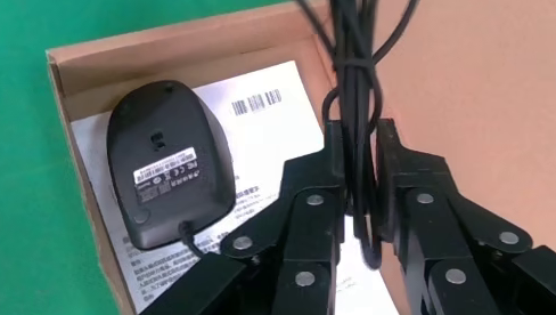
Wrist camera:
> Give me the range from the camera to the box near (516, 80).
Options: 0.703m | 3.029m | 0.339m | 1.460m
0.339m
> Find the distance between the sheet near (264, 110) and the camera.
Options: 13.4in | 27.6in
13.4in
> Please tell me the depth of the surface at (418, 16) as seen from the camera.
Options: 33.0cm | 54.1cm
33.0cm
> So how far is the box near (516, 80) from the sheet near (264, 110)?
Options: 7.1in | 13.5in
7.1in
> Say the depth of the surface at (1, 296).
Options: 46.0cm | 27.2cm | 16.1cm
27.2cm
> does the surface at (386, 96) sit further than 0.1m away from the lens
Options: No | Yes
Yes
